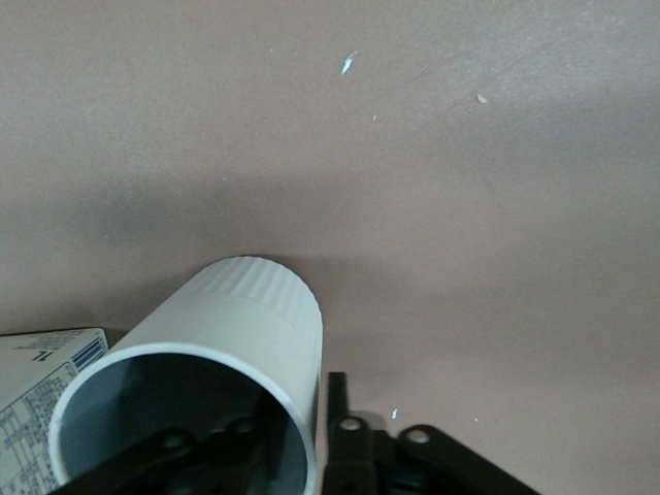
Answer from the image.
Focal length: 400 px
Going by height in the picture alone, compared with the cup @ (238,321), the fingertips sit lower.
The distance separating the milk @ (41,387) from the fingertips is 11.7cm.
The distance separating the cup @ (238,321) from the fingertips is 4.8cm.
